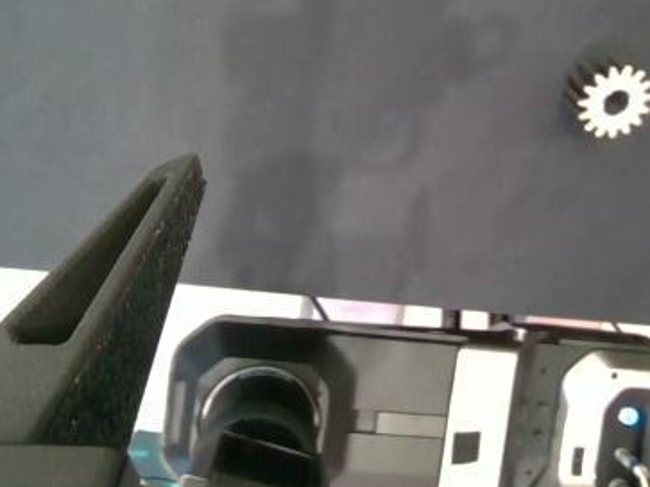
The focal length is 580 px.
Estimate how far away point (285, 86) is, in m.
0.33
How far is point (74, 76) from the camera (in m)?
0.32
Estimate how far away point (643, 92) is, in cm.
32.0
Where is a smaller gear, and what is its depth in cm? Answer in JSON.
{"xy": [609, 97], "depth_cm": 33.0}
